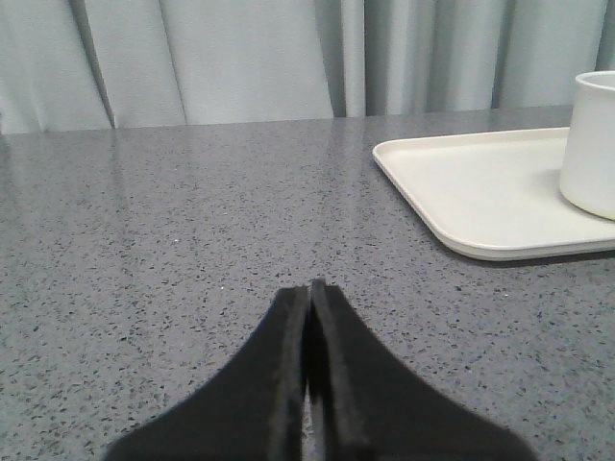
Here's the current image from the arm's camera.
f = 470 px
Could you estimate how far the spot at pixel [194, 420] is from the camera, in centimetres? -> 6.0
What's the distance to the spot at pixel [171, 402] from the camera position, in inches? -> 7.6
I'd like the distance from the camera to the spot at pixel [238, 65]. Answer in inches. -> 22.5
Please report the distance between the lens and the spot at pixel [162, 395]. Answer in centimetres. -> 19.7
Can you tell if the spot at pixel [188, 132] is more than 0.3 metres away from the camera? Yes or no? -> yes
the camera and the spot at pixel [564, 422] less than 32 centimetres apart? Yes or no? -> yes
